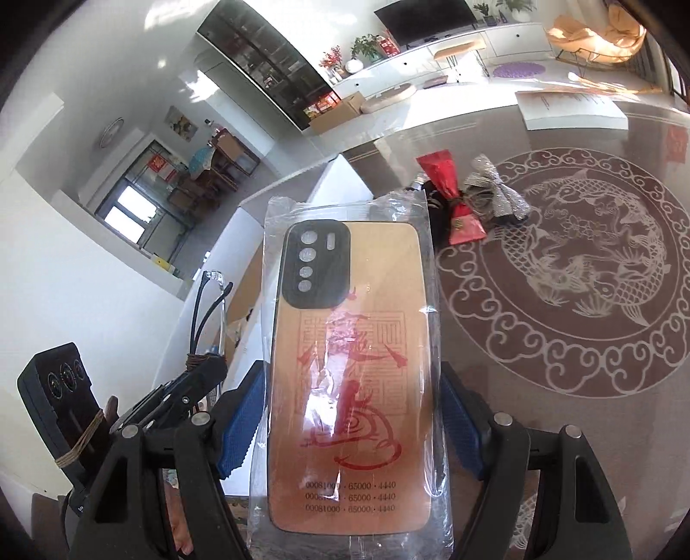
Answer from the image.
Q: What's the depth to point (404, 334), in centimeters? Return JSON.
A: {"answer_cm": 10.5}
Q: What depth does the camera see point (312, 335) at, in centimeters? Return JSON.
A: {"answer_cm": 10.5}
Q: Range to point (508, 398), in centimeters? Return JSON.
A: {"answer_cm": 18.3}
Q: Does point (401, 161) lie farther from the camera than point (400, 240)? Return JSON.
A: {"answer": true}
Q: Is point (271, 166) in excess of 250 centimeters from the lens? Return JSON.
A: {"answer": true}
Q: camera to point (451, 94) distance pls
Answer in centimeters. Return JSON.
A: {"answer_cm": 157.6}
